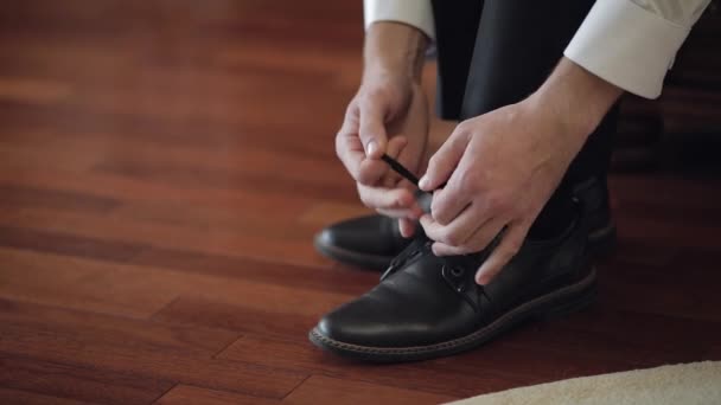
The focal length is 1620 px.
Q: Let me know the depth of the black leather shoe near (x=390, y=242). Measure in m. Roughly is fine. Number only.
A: 1.59
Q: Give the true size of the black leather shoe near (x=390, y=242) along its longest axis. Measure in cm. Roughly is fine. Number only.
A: 29
